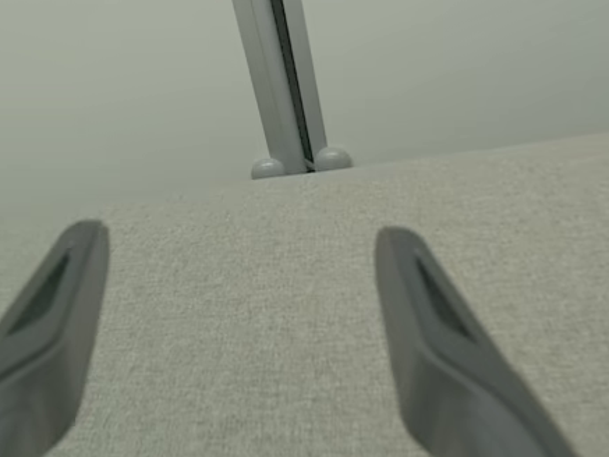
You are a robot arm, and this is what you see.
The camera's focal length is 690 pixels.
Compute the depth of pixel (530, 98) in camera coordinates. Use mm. 682 millimetres.
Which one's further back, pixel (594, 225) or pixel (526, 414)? Pixel (594, 225).
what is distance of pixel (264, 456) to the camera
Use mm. 237 millimetres.
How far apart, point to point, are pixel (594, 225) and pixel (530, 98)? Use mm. 389 millimetres.
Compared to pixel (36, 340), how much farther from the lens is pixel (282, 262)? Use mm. 260 millimetres.
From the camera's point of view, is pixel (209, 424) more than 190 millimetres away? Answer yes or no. Yes.
